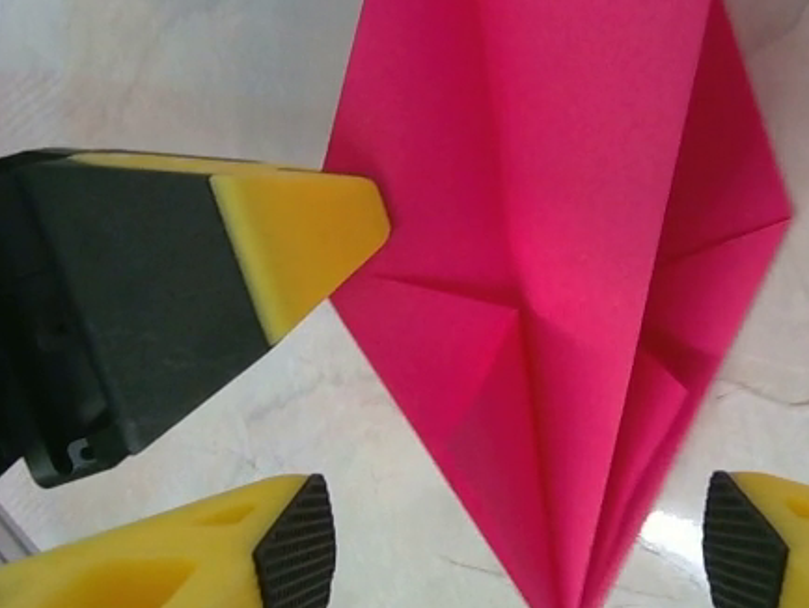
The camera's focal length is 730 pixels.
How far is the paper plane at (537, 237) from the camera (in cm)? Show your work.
Real span ≈ 8.7 cm
Edges: (385, 201), (757, 289)
Apparent span = √((757 − 385)² + (289 − 201)²) = 382 px
Depth = focal length × real span / apparent span = 730 × 8.7 / 382 = 16.6 cm
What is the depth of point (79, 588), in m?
0.066
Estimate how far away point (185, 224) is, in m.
0.138
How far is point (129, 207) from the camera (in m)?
0.136
